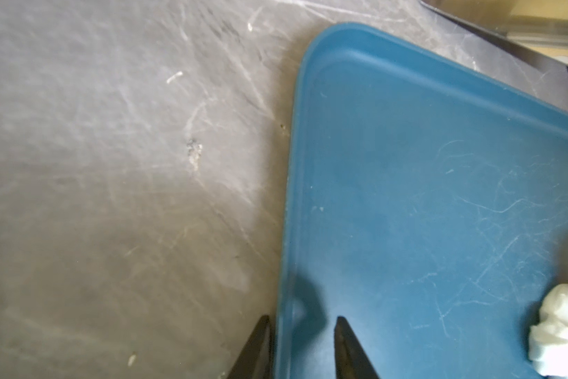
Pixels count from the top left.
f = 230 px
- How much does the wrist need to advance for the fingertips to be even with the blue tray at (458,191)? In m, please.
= 0.060
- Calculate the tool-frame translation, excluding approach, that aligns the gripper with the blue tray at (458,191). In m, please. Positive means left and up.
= -0.093, 0.029
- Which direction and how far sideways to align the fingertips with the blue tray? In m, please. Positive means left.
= -0.093
